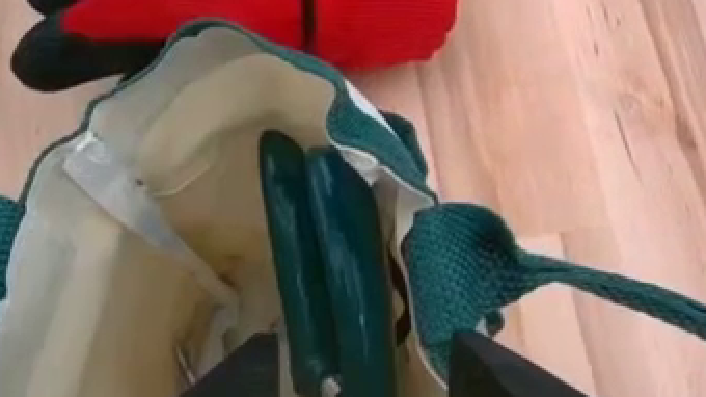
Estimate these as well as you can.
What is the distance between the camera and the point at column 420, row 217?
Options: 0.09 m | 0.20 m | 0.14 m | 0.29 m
0.14 m
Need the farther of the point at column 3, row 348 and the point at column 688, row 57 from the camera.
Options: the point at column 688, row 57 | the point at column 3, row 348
the point at column 688, row 57
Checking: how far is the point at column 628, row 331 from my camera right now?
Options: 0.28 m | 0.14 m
0.28 m
